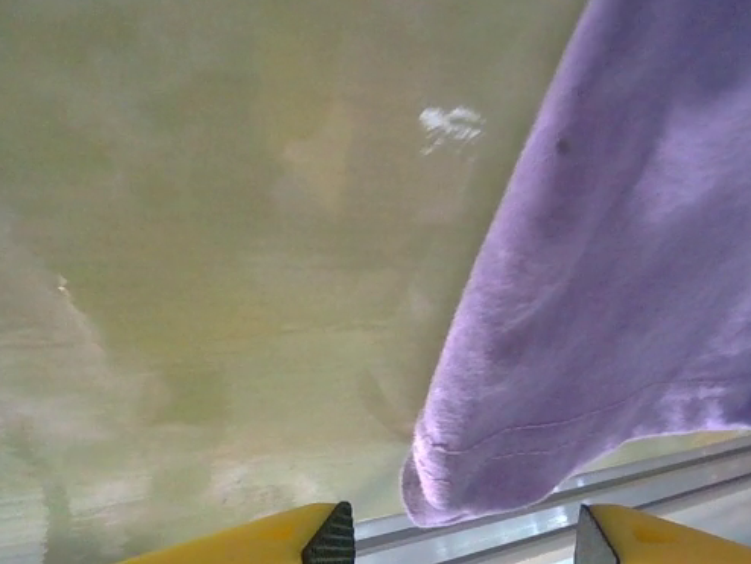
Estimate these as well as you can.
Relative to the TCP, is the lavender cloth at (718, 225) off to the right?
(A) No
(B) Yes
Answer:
B
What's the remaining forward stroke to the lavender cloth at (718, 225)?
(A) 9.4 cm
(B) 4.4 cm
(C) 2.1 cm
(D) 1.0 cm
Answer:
B
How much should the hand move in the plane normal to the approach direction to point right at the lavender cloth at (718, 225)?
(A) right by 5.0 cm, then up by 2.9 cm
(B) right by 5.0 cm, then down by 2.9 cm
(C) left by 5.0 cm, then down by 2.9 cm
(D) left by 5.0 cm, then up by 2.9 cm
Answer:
A
